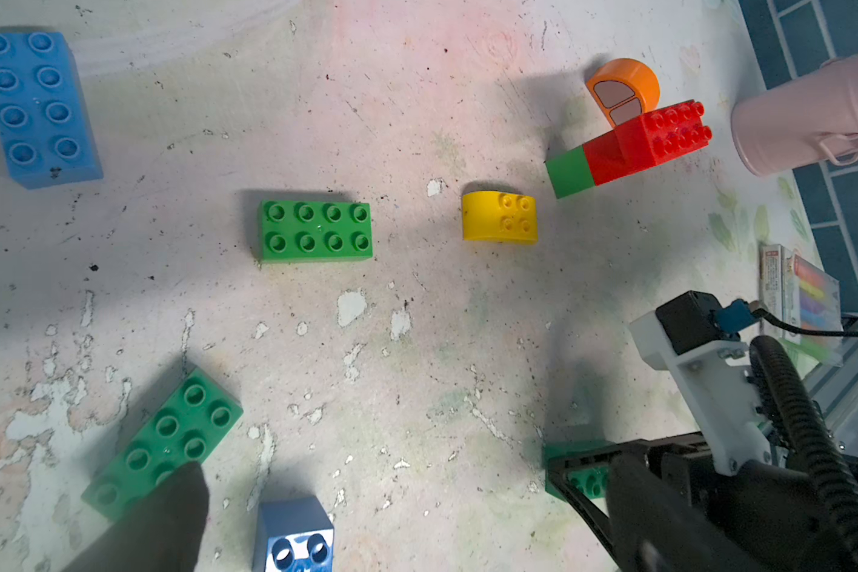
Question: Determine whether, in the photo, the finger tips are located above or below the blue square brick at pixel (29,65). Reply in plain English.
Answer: The finger tips appear below the blue square brick at pixel (29,65) in the photo.

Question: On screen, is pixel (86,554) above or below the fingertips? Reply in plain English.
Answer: In the picture, pixel (86,554) is below the fingertips.

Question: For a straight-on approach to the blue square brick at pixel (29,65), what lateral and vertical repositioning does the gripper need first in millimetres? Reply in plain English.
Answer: Approximately 174 mm to the left and 68 mm up.

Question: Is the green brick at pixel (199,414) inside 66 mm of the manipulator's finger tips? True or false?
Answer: false

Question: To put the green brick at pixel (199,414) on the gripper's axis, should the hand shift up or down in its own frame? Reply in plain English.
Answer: For pointing at the green brick at pixel (199,414), the required vertical shift in gripper coordinates is down.

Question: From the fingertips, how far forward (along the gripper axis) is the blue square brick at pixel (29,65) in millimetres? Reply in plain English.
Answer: 139 mm more.

